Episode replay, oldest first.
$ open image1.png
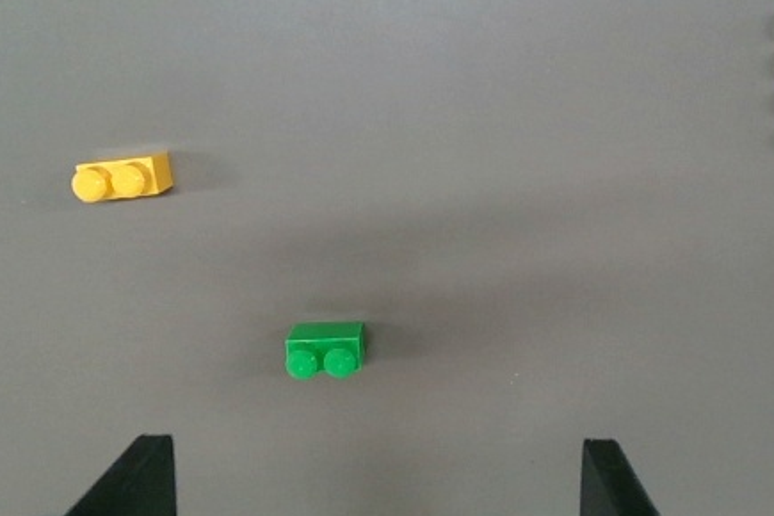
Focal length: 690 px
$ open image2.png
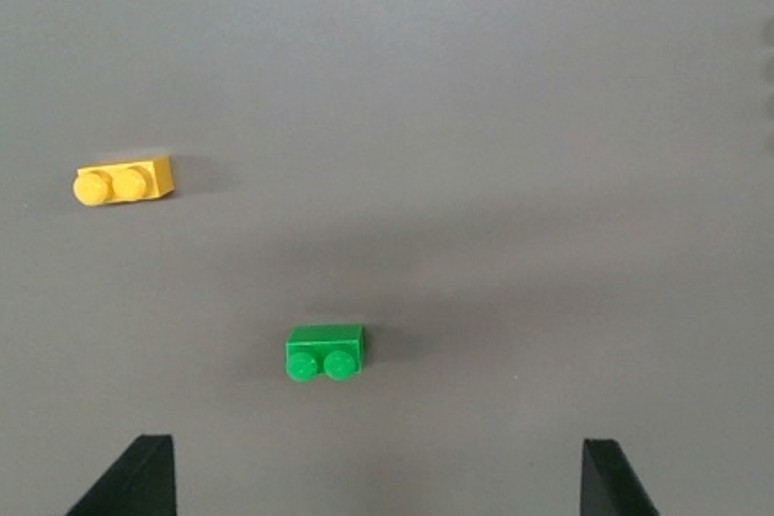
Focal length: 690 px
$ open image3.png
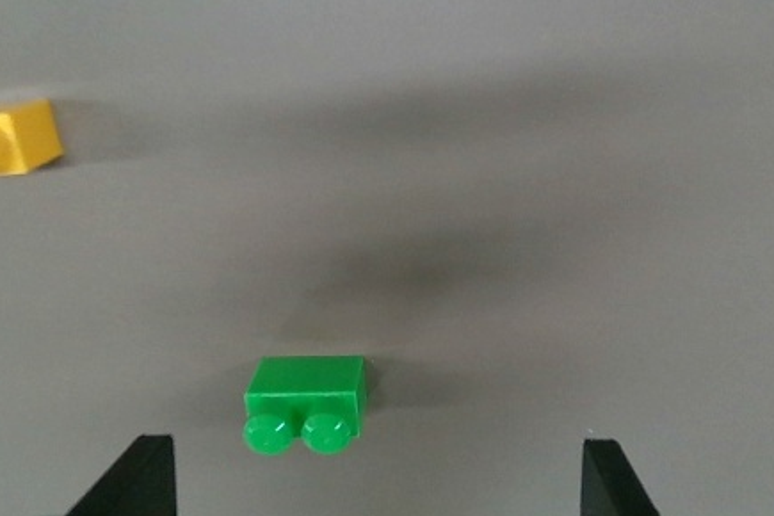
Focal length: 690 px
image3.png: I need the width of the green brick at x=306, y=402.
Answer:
0.065 m.
